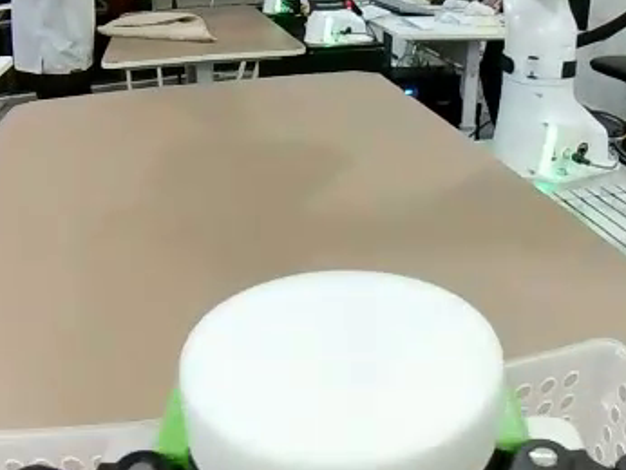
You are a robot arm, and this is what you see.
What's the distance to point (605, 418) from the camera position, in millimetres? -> 255 millimetres.
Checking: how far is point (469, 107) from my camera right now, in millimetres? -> 2169 millimetres.
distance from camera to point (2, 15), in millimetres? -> 4084 millimetres.
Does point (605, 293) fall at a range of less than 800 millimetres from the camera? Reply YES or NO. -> YES.
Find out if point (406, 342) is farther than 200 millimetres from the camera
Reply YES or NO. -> NO.
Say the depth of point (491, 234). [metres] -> 0.520 metres.
